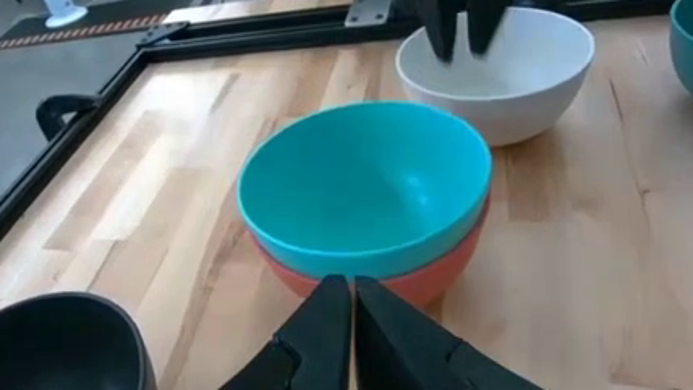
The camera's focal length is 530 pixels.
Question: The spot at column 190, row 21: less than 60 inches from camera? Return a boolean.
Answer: True

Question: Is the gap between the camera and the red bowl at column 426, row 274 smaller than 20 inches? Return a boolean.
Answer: True

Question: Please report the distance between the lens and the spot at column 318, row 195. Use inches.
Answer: 14.7 inches

